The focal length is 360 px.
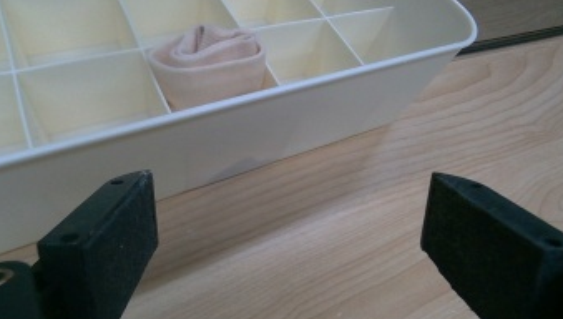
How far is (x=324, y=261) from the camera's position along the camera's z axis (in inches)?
7.68

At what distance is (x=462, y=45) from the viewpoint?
195 mm

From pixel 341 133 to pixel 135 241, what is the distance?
16.7 centimetres

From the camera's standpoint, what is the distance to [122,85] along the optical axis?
0.187 metres

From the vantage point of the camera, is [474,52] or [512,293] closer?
[512,293]

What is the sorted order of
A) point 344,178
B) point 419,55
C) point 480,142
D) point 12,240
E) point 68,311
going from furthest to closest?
point 480,142 → point 344,178 → point 419,55 → point 12,240 → point 68,311

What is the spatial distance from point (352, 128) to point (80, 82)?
0.511ft

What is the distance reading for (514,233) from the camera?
0.070 m

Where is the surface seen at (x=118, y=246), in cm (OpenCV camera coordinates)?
(-3.4, 1.8, 7.2)

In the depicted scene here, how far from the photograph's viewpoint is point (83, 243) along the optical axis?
61 mm

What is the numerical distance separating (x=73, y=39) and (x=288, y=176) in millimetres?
160

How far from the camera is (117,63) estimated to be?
17.5 cm

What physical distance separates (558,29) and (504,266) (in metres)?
0.427

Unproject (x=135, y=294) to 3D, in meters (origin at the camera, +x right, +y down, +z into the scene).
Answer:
(-0.069, 0.064, 0.162)

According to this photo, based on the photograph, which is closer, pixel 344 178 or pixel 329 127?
pixel 329 127

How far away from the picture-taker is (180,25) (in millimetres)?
253

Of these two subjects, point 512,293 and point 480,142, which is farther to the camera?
point 480,142

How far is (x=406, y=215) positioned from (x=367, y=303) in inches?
2.47

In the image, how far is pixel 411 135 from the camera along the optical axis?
10.32 inches

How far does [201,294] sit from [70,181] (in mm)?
81

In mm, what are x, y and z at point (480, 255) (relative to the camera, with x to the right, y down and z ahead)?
(42, 20, 78)

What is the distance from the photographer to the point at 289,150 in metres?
0.210

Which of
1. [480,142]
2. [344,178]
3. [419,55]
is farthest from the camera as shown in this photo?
[480,142]
